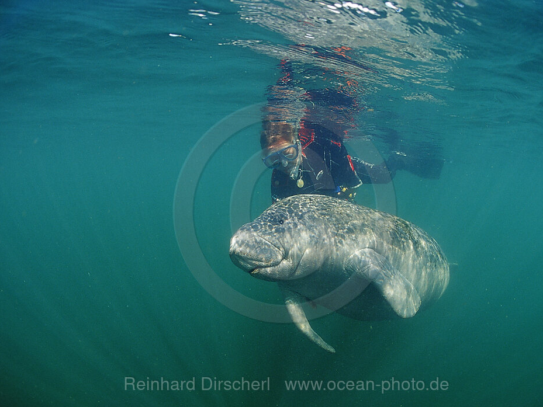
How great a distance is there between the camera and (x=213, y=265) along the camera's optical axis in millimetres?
14307

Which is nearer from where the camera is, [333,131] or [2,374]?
[2,374]

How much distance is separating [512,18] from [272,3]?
523cm

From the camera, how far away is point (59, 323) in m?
10.5

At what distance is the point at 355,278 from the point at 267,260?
164cm

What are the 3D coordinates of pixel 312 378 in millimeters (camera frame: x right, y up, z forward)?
(953, -3976, 6946)

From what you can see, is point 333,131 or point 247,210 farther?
point 333,131

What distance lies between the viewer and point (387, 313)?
5541 mm

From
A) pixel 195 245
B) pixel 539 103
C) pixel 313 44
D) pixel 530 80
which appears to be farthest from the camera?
pixel 195 245

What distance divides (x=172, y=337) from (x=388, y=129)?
14638 millimetres

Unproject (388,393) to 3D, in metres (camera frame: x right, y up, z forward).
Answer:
(2.80, -4.50, 7.17)

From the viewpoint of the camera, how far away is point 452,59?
8440mm

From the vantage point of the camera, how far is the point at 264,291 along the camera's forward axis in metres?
10.4

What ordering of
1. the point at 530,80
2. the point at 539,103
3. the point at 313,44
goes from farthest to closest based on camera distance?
the point at 539,103
the point at 530,80
the point at 313,44

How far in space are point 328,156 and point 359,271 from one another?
380cm

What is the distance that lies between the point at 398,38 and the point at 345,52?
4.64 ft

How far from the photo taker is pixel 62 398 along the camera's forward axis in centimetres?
738

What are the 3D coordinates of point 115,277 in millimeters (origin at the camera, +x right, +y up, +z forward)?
(-7053, -3371, 14365)

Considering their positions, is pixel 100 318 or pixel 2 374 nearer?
pixel 2 374

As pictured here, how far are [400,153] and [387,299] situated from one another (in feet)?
66.9

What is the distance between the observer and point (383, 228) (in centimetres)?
539

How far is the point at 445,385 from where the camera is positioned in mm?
7680

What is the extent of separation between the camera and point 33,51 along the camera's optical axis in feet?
36.9
